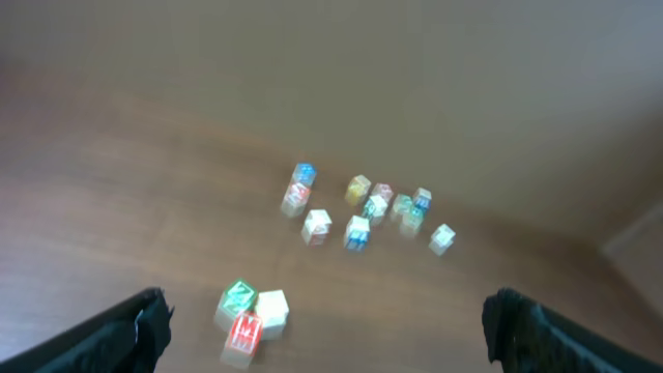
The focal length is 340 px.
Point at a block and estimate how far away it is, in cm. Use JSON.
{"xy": [318, 222], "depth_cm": 52.3}
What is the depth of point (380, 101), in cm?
66.9
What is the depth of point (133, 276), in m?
0.37
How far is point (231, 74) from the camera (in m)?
0.62
